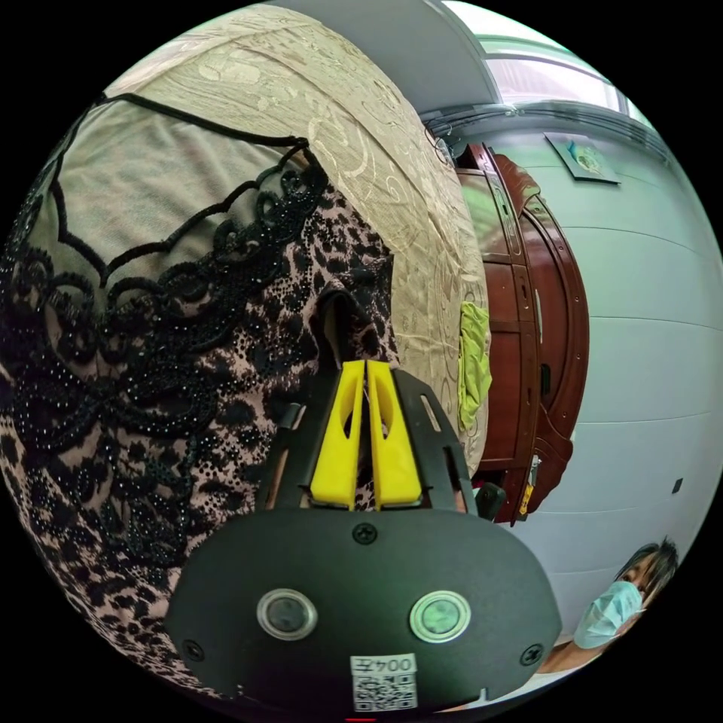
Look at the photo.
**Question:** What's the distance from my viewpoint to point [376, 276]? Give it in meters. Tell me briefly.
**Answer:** From the lens, point [376, 276] is about 0.250 m away.

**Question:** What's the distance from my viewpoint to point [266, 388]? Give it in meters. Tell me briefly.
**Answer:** From the lens, point [266, 388] is about 0.154 m away.

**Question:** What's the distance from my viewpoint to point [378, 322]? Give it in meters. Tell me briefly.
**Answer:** From the lens, point [378, 322] is about 0.258 m away.

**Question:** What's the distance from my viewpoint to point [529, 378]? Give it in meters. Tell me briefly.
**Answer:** From the lens, point [529, 378] is about 0.921 m away.

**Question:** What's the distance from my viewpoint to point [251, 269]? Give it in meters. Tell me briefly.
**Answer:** From the lens, point [251, 269] is about 0.136 m away.

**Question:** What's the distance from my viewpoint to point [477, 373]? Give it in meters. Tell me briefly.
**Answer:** From the lens, point [477, 373] is about 0.832 m away.

